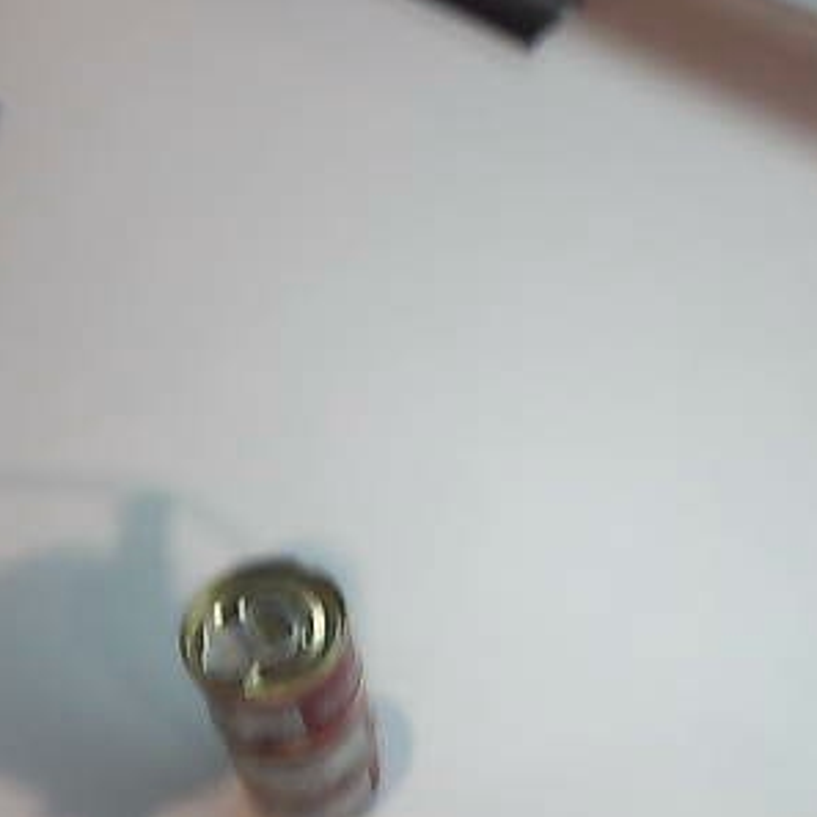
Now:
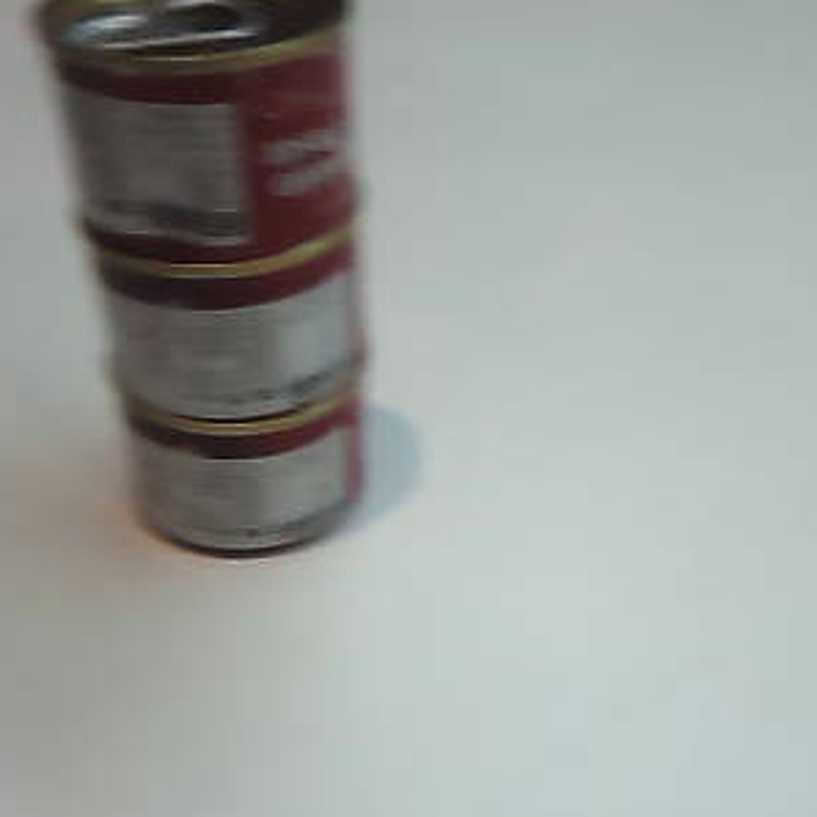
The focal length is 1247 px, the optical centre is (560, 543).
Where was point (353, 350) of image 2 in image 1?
[368, 733]
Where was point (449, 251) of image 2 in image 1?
[416, 536]
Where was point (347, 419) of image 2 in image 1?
[368, 760]
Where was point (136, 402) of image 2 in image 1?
[253, 782]
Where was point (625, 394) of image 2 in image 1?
[536, 662]
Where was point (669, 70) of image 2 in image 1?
[567, 295]
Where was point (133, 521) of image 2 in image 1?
[251, 811]
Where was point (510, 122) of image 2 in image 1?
[450, 383]
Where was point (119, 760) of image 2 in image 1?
out of view
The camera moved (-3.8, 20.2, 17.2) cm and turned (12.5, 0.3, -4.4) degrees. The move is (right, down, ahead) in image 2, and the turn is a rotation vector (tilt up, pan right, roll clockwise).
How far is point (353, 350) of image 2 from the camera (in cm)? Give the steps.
Same point in image 1: (368, 733)
Lens distortion: small
With the camera's turn undone = (368, 733) rotated by (-12.5, -0.3, 4.4) degrees = (324, 1009)
Disparity in y = 1009 - 350 = 659 px
Pixels from centre = 1009 - 543 = 466 px
Depth = (focal length · move down - pixels from centre · move ahead) / disparity = (1247 · 20.2 - 466 · 17.2) / 659 = (25189.4 - 8015.2) / 659 = 17174.2 / 659 = 26.1 cm
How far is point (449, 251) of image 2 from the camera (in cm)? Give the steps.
Same point in image 1: (416, 536)
Lens distortion: small
With the camera's turn undone = (416, 536) rotated by (-12.5, -0.3, 4.4) degrees = (396, 800)
Disparity in y = 800 - 251 = 549 px
Pixels from centre = 800 - 543 = 257 px
Depth = (focal length · move down - pixels from centre · move ahead) / disparity = (1247 · 20.2 - 257 · 17.2) / 549 = (25189.4 - 4420.4) / 549 = 20769 / 549 = 37.8 cm
